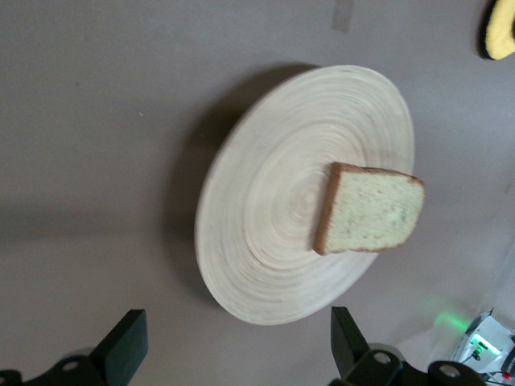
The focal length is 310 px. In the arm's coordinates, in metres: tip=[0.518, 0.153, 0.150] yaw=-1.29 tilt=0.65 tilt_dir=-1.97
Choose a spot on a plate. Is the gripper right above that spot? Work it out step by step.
Plate: pixel (265, 241)
Where the gripper would land: (160, 199)
Gap right in the image ≈ 0.103 m
Gap up in the image ≈ -0.077 m
Image right, in the arm's axes = (cos(yaw), sin(yaw)) = (cos(-1.29), sin(-1.29)) = (0.277, -0.961)
Image up, in the arm's axes = (-sin(yaw), cos(yaw)) = (0.961, 0.277)
Move = gap right · image right + gap up · image up = 0.103 · (0.277, -0.961) + (-0.077) · (0.961, 0.277) = (-0.045, -0.120) m
Target = tip + move = (0.518, 0.153) + (-0.045, -0.120) = (0.473, 0.033) m
Distance to move = √((-0.045)² + (-0.120)²) = 0.128 m
Lined up (within 0.02 m)? 0.128 ≥ 0.02, so no
